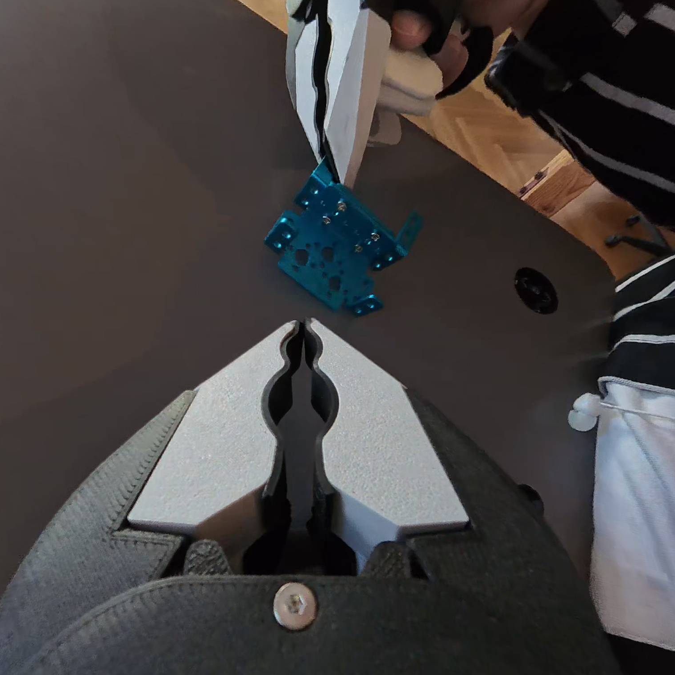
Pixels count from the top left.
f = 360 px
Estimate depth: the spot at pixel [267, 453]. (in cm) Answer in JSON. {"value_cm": 7.5}
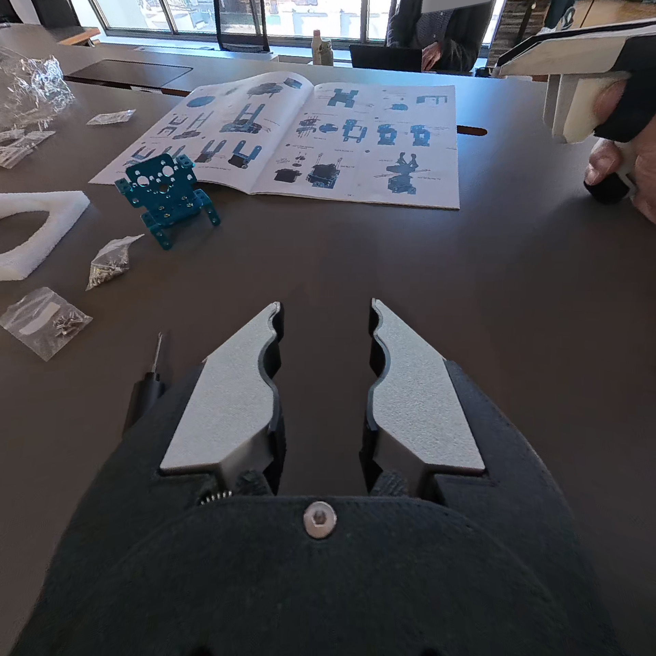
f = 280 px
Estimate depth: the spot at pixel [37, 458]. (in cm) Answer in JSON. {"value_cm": 16.2}
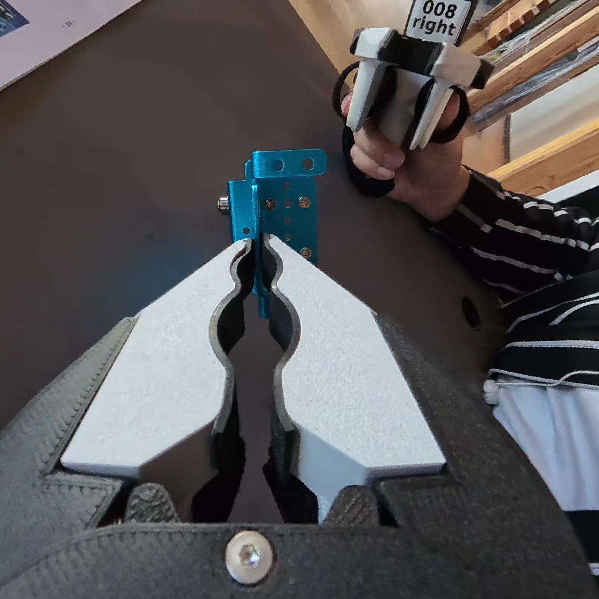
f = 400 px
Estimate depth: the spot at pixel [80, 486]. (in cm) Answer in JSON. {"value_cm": 6.1}
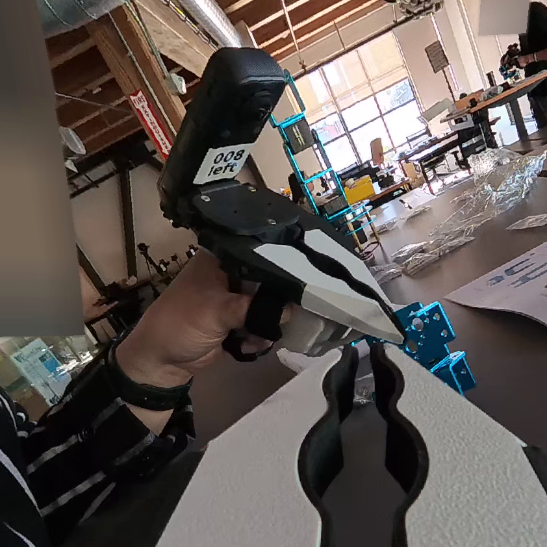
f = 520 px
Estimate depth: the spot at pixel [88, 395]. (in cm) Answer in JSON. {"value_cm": 42.6}
